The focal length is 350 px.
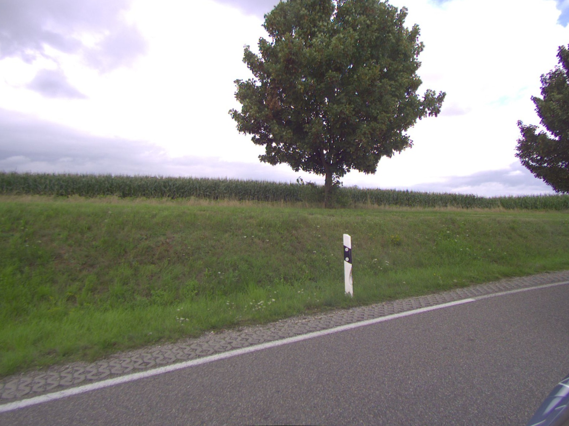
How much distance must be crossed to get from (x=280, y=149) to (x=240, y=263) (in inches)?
506

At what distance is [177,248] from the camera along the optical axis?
7076 millimetres

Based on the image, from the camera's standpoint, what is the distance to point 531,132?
991 inches

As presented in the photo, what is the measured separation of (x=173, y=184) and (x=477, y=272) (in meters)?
22.2

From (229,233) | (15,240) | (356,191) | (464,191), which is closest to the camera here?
(15,240)

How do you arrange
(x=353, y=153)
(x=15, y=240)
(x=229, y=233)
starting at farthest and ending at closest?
(x=353, y=153) > (x=229, y=233) > (x=15, y=240)

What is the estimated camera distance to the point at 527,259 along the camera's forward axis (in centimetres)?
998

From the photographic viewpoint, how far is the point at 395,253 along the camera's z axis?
362 inches

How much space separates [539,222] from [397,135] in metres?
6.85

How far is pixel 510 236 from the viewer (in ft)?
37.5

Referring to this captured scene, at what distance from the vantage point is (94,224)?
22.6ft

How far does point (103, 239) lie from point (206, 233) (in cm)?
204

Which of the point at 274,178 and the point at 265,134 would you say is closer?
the point at 265,134

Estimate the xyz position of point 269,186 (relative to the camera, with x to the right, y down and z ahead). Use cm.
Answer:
(-118, -201, 2728)

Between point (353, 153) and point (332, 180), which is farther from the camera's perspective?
point (332, 180)

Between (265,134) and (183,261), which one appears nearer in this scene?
(183,261)

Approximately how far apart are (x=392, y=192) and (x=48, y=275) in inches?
1152

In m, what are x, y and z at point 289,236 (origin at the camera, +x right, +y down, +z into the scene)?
(0.11, 0.55, 8.57)

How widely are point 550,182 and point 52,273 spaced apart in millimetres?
28886

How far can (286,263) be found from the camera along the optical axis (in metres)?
7.64

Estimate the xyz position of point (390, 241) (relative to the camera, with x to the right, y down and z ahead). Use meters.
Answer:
(2.86, 0.73, 9.51)

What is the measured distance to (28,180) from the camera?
2294 cm

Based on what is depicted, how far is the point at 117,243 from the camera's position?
665cm
